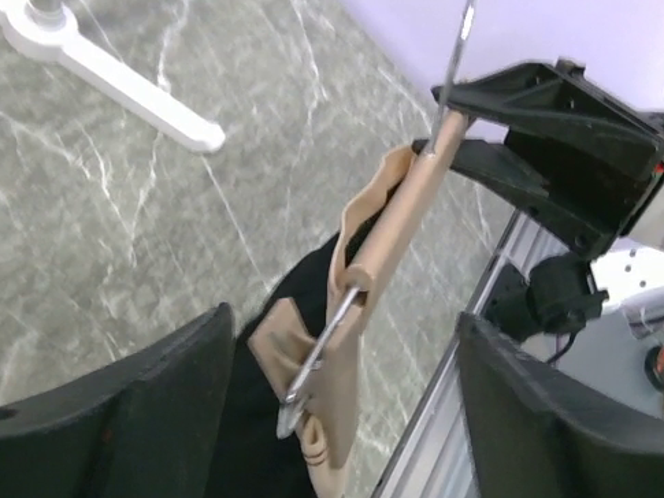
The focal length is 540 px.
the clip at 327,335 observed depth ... 16 centimeters.
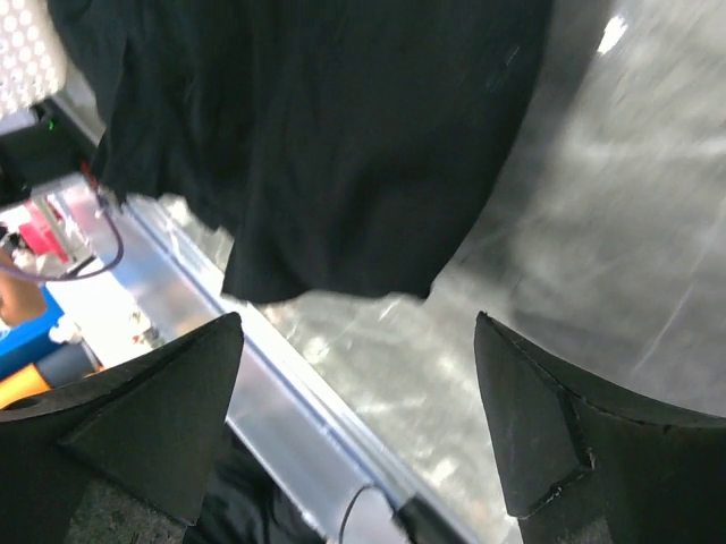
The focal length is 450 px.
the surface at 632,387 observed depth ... 13 centimeters.
